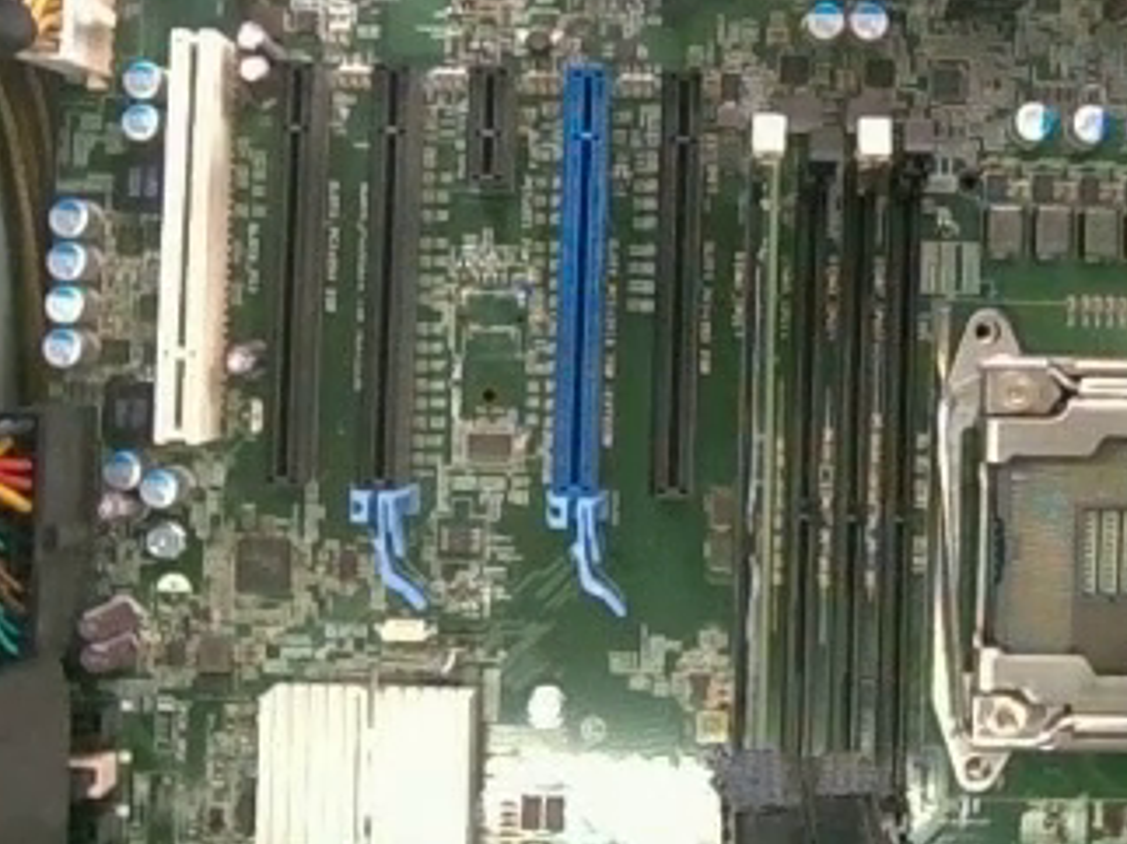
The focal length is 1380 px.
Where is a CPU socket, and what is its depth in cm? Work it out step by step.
Pixel: (1118, 600)
Edge pixels: (1118, 358), (1118, 751)
Size in pixels = 751 - 358 = 393 px
Real size ≈ 8.5 cm
Distance = focal length × real size / size in pixels = 1380 × 8.5 / 393 = 29.8 cm
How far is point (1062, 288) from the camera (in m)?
0.306
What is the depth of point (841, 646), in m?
0.300
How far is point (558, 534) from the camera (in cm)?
30.2
